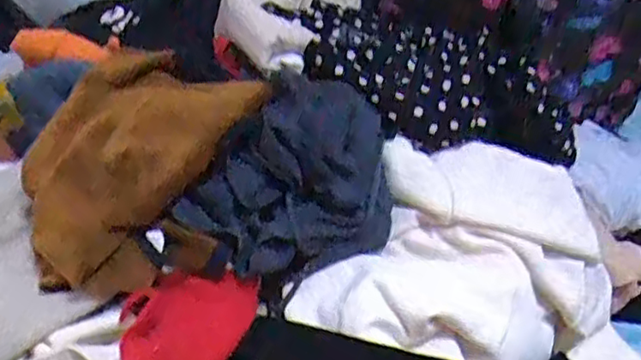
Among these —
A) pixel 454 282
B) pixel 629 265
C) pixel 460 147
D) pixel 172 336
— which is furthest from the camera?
pixel 629 265

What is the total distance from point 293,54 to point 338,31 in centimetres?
8.5

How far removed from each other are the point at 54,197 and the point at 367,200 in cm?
31.1

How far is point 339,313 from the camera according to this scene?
60.3 centimetres

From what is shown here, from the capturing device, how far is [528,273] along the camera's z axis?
69.3 centimetres

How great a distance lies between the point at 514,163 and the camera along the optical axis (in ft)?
2.40

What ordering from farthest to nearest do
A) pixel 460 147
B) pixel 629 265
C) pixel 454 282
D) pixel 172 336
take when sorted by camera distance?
pixel 629 265
pixel 460 147
pixel 454 282
pixel 172 336

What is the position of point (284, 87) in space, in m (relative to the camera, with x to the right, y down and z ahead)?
(-0.039, -0.099, 0.687)

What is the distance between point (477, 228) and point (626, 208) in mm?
346

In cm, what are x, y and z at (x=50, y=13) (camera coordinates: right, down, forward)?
(-54.2, -33.5, 127.1)

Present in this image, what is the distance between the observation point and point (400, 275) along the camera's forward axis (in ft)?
2.13

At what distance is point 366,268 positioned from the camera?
24.74 inches

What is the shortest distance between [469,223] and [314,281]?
0.17 m

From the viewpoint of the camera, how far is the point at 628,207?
915 mm

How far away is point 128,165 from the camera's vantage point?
2.013ft

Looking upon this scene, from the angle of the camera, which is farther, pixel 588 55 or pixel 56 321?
pixel 588 55

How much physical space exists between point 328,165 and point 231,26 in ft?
0.71

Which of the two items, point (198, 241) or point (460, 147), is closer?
point (198, 241)

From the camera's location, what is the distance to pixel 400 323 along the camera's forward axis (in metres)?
0.60

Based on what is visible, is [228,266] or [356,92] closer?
[228,266]

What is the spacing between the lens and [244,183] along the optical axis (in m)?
0.64

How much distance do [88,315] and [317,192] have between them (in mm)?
252

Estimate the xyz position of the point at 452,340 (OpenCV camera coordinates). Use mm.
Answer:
(120, 146, 596)
